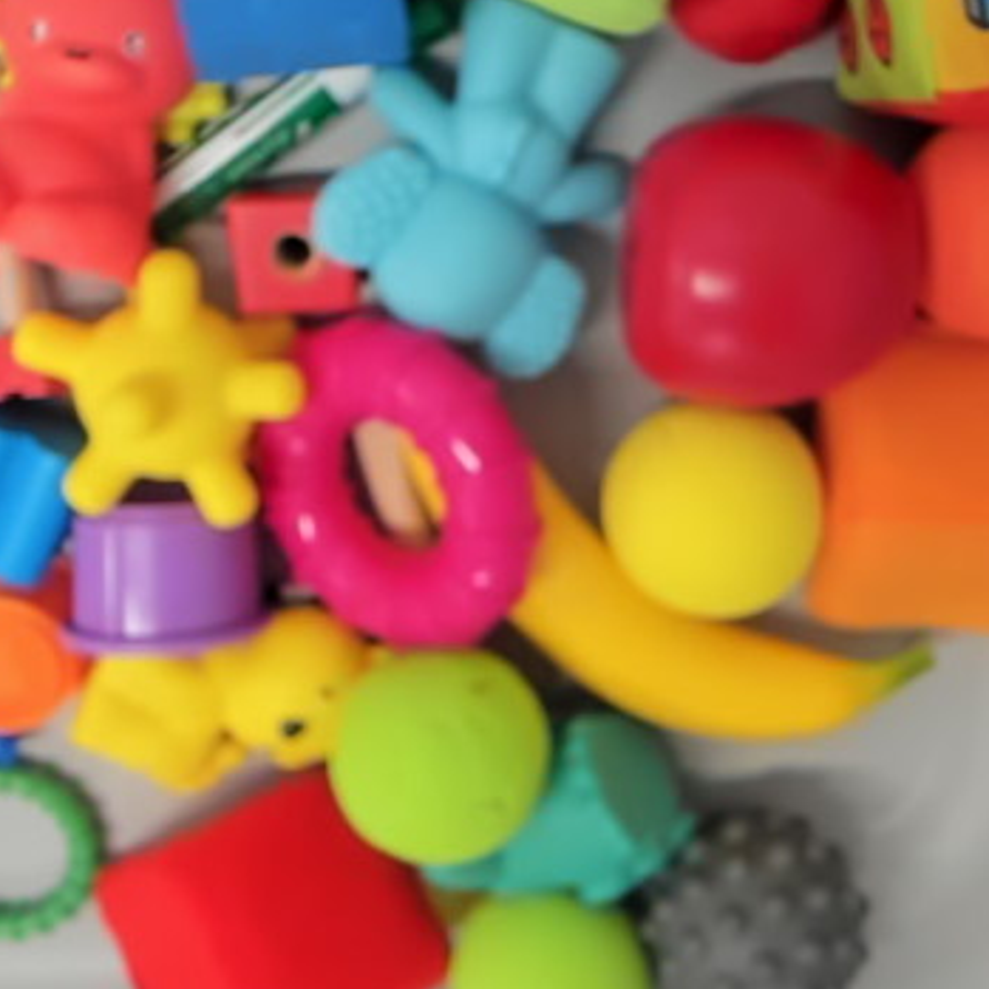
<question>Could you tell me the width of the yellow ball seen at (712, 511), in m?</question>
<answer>Looks like 0.059 m.</answer>
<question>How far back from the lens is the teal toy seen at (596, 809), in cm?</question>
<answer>Roughly 39.8 cm.</answer>
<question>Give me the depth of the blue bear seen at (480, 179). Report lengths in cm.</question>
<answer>Depth: 36.9 cm.</answer>
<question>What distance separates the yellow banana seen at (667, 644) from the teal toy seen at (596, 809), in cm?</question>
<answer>~5.0 cm</answer>
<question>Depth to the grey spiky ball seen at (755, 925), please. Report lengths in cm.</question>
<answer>41.0 cm.</answer>
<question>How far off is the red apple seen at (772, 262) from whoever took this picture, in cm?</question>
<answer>Roughly 34.4 cm.</answer>
